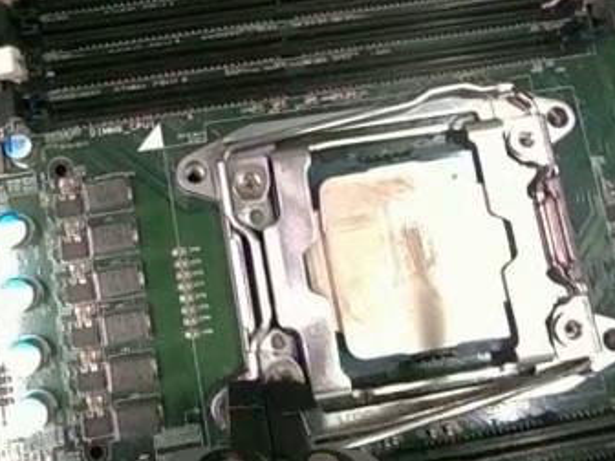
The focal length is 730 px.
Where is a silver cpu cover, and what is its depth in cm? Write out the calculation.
Position in the image: (399, 233)
Endpoints: (235, 287), (567, 223)
Span in pixels = √((567 - 235)² + (287 - 223)²) = 338 px
Actual span ≈ 8.3 cm
Depth = focal length × actual span / span in pixels = 730 × 8.3 / 338 = 17.9 cm
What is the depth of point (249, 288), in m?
0.171
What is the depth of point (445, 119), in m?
0.181
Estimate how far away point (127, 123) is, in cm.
18.1
